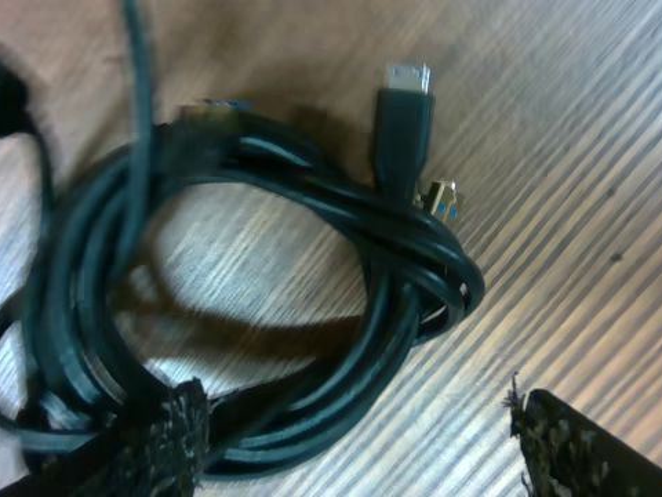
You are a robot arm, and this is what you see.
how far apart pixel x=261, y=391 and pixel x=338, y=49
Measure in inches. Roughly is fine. 4 inches.
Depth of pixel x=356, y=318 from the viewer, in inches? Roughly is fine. 6 inches.
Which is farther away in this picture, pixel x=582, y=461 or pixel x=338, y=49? Pixel x=338, y=49.
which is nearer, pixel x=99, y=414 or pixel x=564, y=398 Pixel x=99, y=414.
